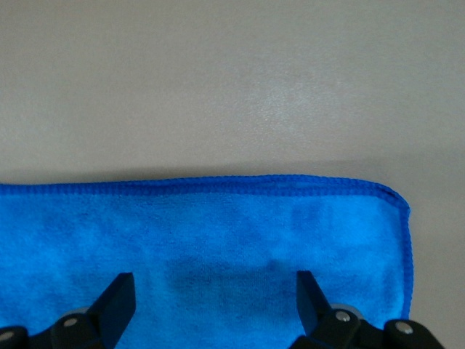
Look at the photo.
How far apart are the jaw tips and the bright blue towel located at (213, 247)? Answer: 17 mm
